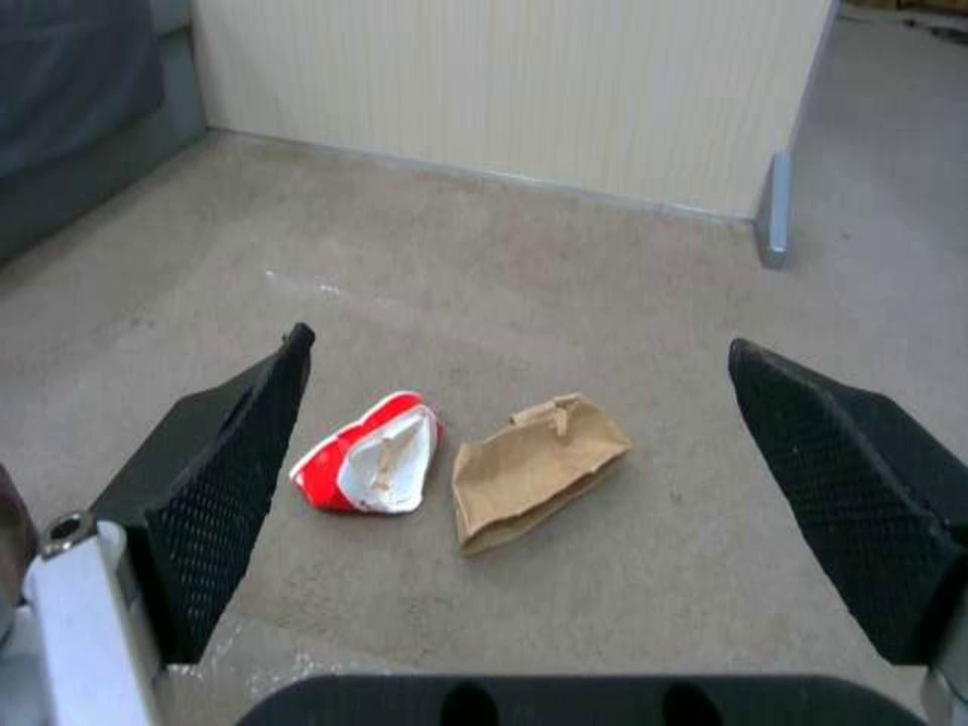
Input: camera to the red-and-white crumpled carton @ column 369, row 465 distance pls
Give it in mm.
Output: 498 millimetres
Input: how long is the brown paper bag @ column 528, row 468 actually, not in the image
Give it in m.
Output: 0.19 metres
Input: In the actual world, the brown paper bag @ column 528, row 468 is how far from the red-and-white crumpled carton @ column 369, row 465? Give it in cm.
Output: 16 centimetres
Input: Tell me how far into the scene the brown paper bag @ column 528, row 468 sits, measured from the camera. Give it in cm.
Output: 52 centimetres
